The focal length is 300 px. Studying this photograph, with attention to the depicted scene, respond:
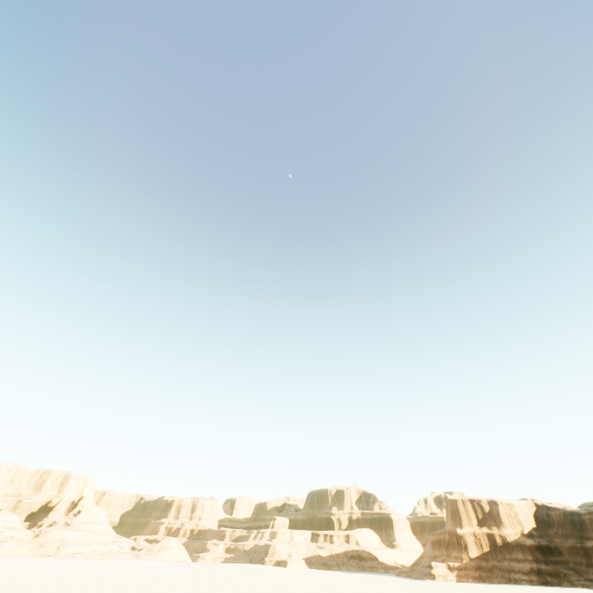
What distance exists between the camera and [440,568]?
203ft

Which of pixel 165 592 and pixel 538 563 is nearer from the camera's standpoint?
pixel 165 592

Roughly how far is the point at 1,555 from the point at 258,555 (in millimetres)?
56453

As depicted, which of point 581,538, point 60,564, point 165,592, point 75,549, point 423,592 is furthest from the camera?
point 75,549

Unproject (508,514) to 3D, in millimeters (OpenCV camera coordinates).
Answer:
(47173, 48618, 66062)

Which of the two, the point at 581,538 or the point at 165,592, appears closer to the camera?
the point at 165,592

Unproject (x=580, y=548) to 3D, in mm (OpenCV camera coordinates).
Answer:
(57559, 51174, 60094)

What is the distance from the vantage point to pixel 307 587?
42438mm

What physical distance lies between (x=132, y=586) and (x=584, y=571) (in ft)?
265

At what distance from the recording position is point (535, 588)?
49781mm

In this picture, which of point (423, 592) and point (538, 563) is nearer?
point (423, 592)

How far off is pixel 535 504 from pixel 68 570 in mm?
95714

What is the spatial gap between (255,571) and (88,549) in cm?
4434

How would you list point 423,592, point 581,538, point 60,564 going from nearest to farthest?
point 423,592 < point 60,564 < point 581,538

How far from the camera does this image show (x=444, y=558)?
64000 millimetres

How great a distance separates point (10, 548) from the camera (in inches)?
2689

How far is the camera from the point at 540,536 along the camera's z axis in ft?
207

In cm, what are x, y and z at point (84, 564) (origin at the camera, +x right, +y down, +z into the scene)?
(-4188, 5307, 5866)

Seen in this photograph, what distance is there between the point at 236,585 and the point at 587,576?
66.9 metres

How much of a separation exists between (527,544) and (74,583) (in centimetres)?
8010

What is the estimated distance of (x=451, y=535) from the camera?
66.4m

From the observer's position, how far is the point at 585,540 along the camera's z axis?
2386 inches

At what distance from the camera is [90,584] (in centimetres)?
3516
